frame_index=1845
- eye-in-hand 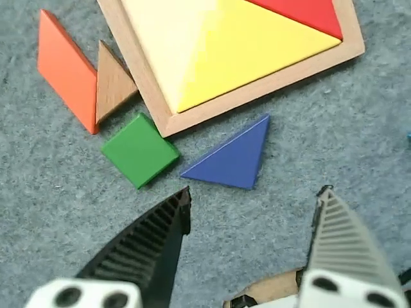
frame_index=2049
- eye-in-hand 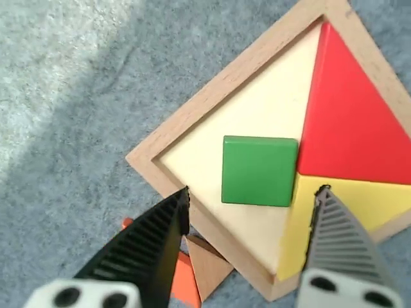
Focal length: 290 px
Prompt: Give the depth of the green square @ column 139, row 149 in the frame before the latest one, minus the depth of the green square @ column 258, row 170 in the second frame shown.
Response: 3.3 cm

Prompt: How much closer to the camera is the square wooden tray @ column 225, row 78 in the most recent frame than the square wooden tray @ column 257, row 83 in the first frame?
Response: 2.9 cm

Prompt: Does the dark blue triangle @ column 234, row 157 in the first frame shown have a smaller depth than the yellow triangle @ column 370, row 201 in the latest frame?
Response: No

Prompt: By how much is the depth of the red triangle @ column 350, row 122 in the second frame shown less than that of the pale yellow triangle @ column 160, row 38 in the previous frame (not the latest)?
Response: 3.2 cm

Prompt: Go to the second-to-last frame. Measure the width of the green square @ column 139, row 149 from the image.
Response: 3.5 cm

